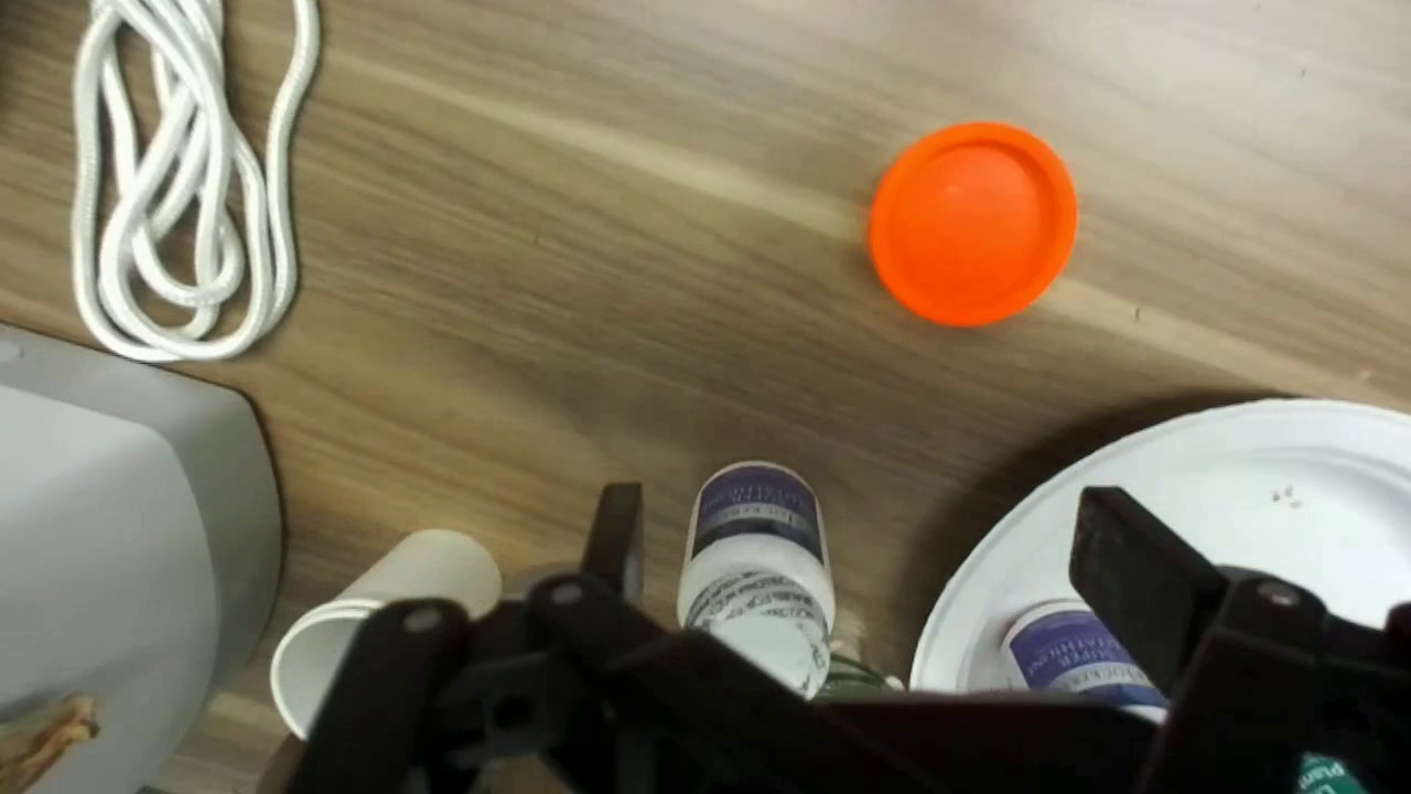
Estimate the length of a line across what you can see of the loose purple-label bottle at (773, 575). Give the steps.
Real size ≈ 4.4 cm
Edge pixels: (684, 559), (834, 587)
Apparent size = sqrt((834 - 684)^2 + (587 - 559)^2) = 153 px
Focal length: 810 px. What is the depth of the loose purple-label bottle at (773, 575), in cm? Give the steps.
Depth = focal length * real size / apparent size = 810 * 4.4 / 153 = 23.3 cm
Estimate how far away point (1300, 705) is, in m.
0.086
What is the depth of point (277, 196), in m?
0.261
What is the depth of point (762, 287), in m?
0.265
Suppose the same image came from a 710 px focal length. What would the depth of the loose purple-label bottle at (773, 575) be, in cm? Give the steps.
Depth = focal length * real size / apparent size = 710 * 4.4 / 153 = 20.4 cm
